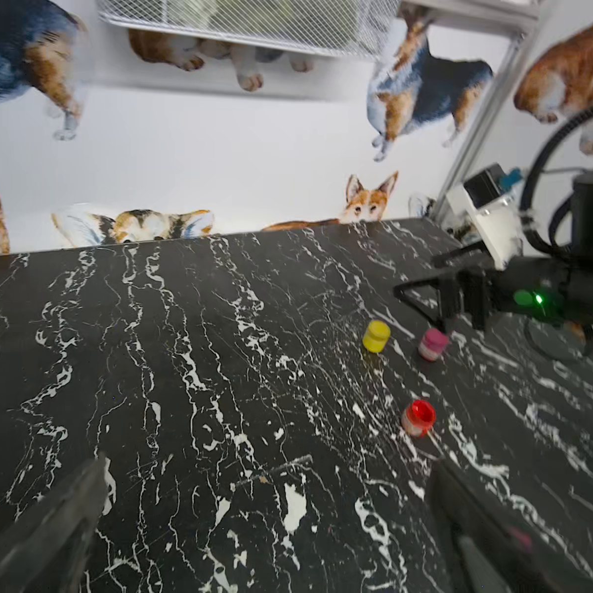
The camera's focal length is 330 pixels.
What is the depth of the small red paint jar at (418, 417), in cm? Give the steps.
Actual span ≈ 4.4 cm
Edges: (405, 431), (431, 405)
Apparent span = √((431 − 405)² + (431 − 405)²) = 37 px
Depth = focal length × actual span ÷ apparent span = 330 × 4.4 ÷ 37 = 39.2 cm
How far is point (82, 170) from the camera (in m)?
0.551
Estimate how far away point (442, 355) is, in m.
0.531
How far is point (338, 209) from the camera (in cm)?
81.0
